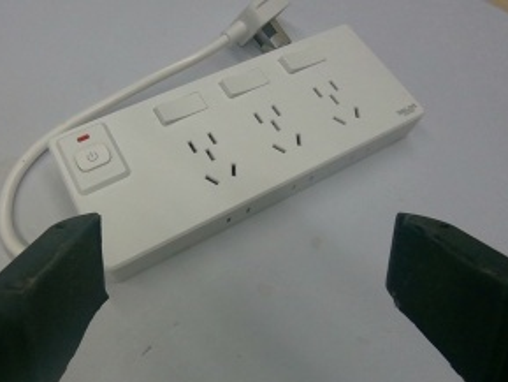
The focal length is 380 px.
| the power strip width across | 88 mm. |
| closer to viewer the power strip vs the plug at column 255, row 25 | The power strip. |
